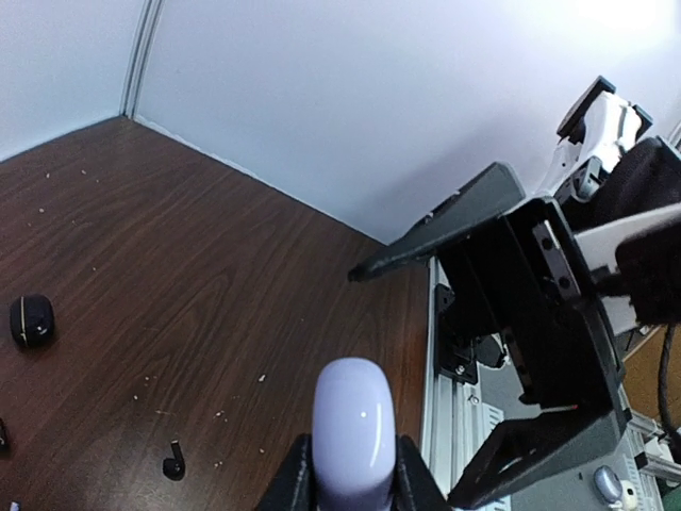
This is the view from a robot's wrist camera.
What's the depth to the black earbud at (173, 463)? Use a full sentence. As far as I can tell, the black earbud at (173, 463) is 22.5 cm from the camera.
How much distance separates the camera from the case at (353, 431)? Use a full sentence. From where the picture was taken, the case at (353, 431) is about 7.5 cm away.
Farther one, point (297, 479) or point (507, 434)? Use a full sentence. Out of point (297, 479) and point (507, 434), the one further from the camera is point (507, 434).
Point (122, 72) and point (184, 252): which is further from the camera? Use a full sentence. In this photo, of point (122, 72) and point (184, 252), the more distant one is point (122, 72).
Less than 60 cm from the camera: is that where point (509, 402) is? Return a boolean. True
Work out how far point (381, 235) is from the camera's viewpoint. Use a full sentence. Point (381, 235) has a depth from the camera of 70.4 cm.
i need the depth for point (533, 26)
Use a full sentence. The z-distance from the camera to point (533, 26) is 44.8 cm.
